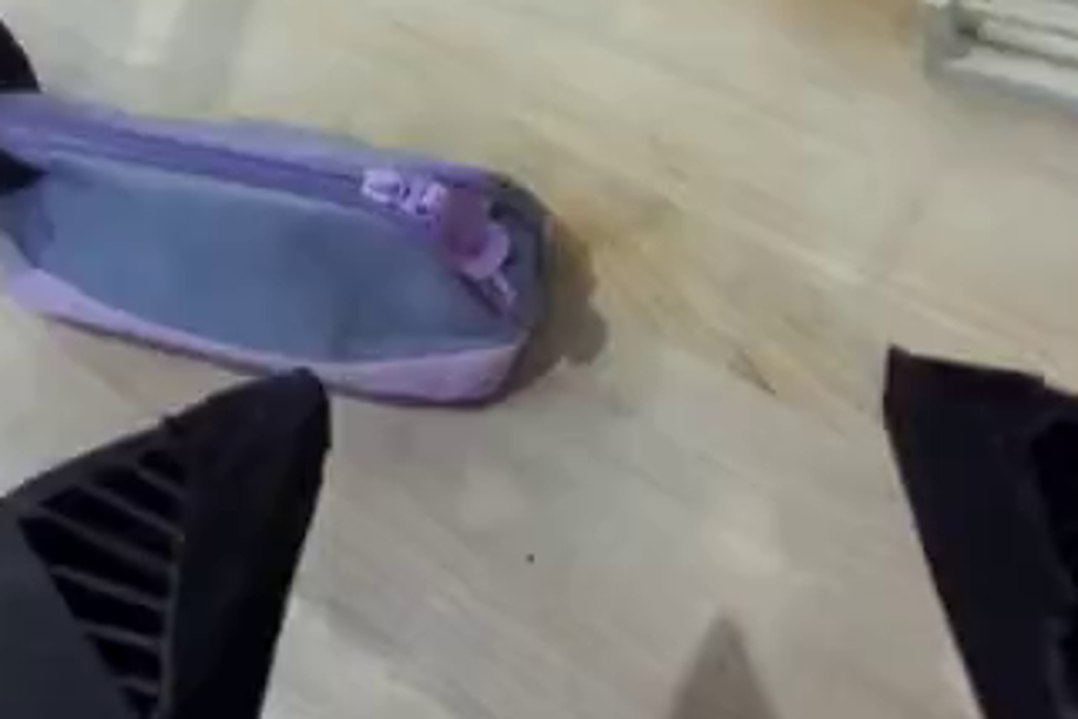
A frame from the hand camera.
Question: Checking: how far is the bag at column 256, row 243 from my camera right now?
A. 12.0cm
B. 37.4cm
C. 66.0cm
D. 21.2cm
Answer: B.

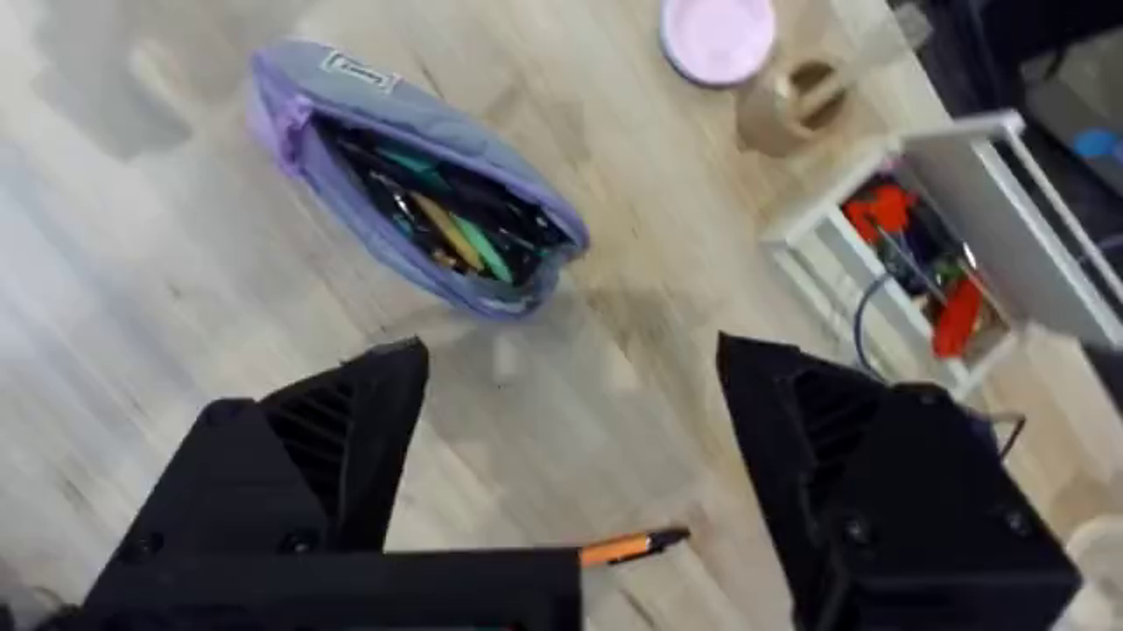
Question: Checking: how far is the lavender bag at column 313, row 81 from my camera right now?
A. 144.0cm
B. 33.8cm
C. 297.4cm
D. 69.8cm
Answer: B.

